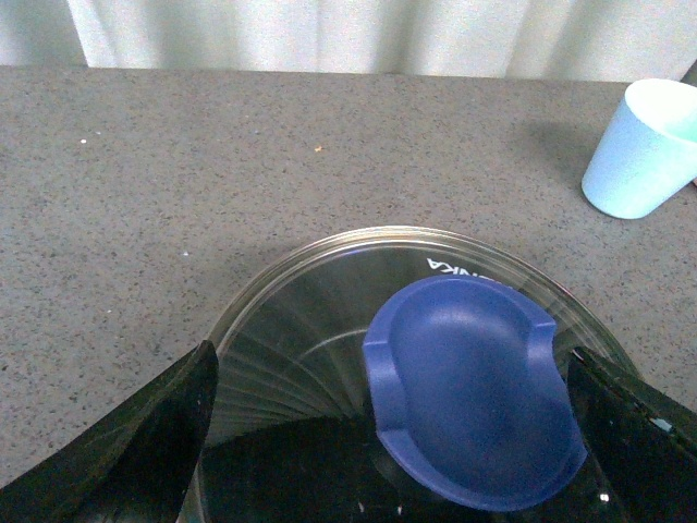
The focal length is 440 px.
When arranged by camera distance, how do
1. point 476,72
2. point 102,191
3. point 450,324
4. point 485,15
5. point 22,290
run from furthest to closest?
point 476,72
point 485,15
point 102,191
point 22,290
point 450,324

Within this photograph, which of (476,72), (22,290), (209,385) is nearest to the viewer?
(209,385)

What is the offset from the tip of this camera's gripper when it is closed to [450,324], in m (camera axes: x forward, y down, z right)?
(0.022, -0.005, 0.020)

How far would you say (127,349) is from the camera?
24.5cm

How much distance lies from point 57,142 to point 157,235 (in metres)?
0.14

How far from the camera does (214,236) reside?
0.30m

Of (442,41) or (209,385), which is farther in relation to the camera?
(442,41)

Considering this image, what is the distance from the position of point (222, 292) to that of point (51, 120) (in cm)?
23.9

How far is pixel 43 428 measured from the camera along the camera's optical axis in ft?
0.71

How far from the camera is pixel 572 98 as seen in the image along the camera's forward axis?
1.461 ft

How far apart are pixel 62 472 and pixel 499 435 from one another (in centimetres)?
9.0

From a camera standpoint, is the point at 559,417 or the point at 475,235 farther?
the point at 475,235

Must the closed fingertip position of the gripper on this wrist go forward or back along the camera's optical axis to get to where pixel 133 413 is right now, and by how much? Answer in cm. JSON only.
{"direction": "back", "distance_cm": 2.7}

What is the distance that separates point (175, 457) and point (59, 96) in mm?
422

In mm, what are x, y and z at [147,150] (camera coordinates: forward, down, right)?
(347, -94, -161)

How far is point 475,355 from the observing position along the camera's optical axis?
11.9cm

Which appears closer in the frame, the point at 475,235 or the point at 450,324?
the point at 450,324

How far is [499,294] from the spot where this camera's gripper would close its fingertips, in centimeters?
4.4

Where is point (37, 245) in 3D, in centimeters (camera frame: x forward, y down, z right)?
(28.4, -1.5, -20.4)

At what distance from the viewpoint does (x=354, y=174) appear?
1.141ft

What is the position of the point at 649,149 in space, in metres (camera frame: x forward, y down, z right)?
(0.287, -0.079, 0.202)

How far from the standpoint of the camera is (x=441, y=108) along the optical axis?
1.361 feet

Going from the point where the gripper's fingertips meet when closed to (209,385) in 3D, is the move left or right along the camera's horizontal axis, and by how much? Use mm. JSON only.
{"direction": "left", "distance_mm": 40}

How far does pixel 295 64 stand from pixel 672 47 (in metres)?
0.39

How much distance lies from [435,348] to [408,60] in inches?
15.87

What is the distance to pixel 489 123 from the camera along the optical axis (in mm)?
406

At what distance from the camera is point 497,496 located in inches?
3.68
